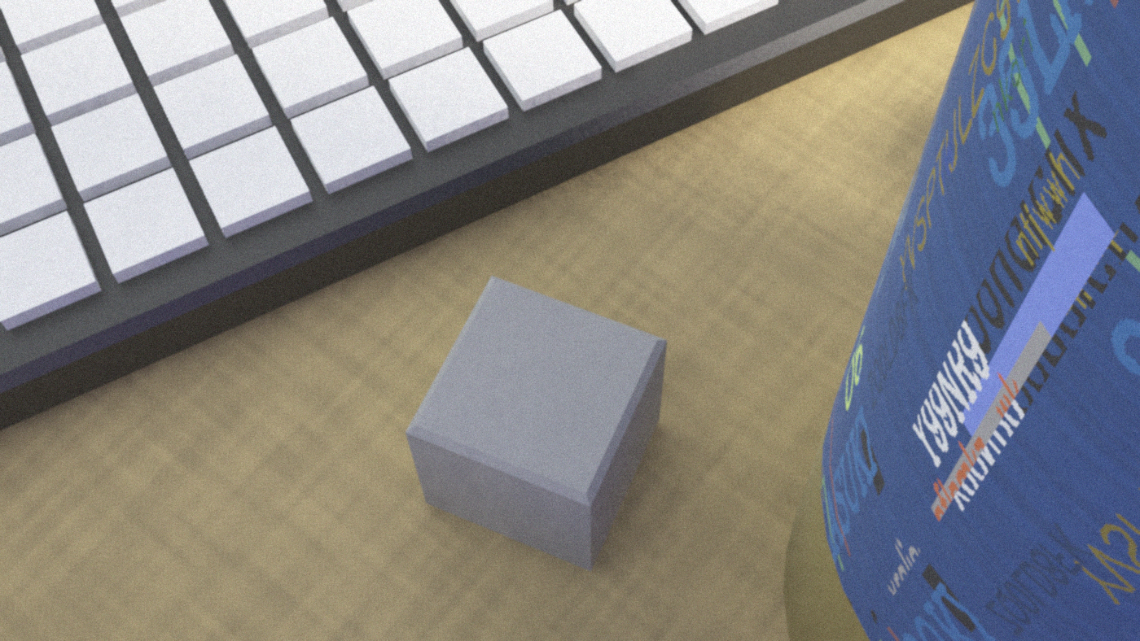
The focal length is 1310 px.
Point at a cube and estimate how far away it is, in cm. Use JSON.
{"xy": [538, 420], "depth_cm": 18.8}
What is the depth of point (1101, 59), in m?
0.080
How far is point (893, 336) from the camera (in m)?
0.129
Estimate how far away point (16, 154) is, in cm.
22.9
